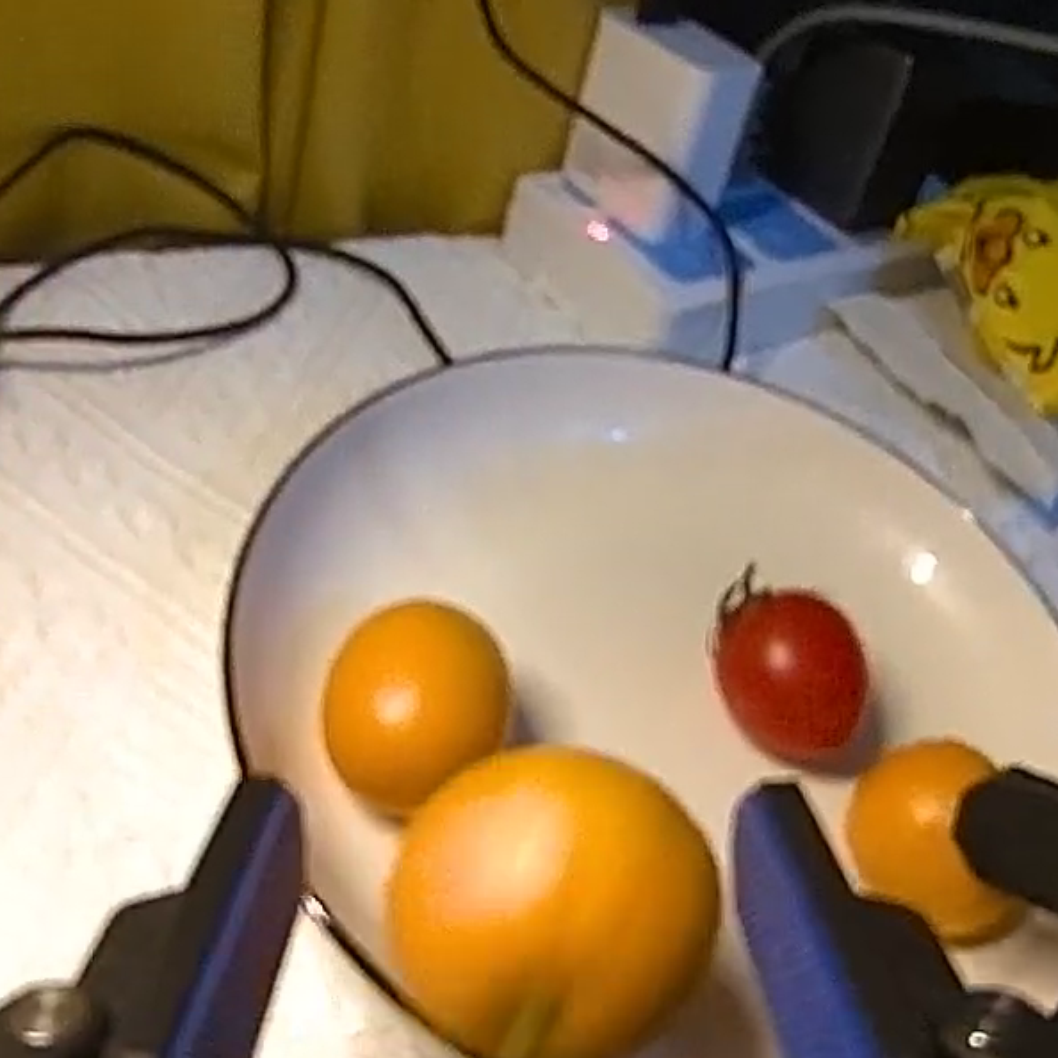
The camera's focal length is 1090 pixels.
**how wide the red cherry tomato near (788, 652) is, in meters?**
0.032 m

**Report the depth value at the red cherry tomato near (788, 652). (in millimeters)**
200 mm

